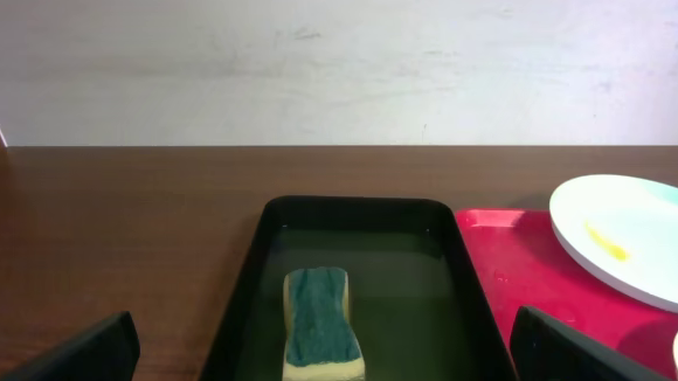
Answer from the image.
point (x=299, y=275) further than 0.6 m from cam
No
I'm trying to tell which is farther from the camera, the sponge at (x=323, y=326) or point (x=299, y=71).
Comparing how far the sponge at (x=323, y=326) and point (x=299, y=71) are from the camera, the farther is point (x=299, y=71).
